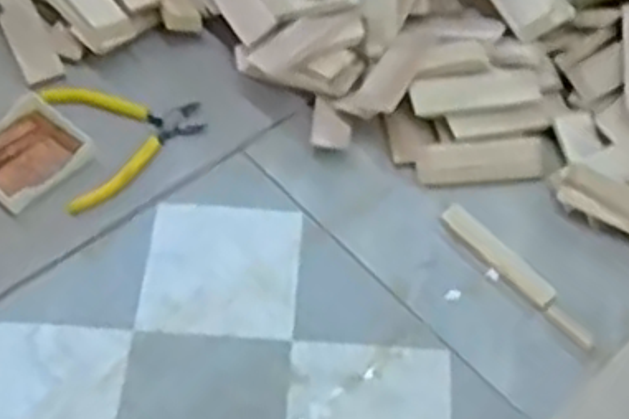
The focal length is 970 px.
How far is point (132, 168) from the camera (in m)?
0.722
